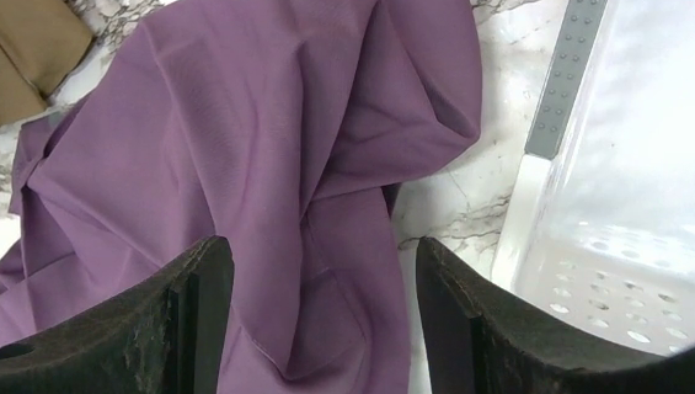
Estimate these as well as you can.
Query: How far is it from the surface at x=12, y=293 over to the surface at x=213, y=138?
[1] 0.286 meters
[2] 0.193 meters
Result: [2]
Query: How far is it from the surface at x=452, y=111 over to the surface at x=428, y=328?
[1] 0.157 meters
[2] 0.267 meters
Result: [1]
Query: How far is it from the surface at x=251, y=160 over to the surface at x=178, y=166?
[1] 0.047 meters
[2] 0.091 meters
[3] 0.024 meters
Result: [1]
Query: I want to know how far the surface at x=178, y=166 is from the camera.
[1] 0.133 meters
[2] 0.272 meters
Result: [2]
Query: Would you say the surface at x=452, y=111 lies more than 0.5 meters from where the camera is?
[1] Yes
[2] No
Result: [2]
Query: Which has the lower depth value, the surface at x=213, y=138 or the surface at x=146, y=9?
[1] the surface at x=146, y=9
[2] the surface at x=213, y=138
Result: [2]
